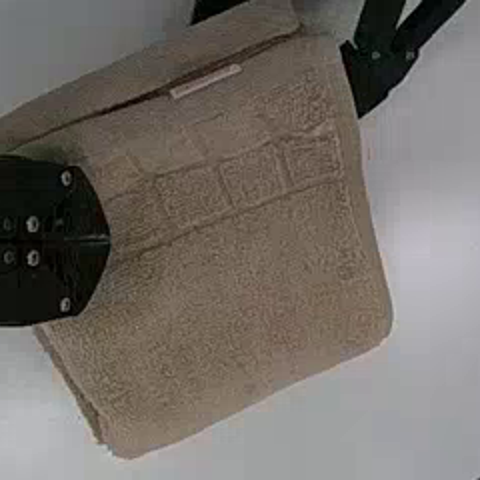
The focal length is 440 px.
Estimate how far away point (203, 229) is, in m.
0.216
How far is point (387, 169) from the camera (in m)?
0.267
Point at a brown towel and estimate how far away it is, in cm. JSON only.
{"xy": [241, 301], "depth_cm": 23.2}
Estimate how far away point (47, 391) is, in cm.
25.0
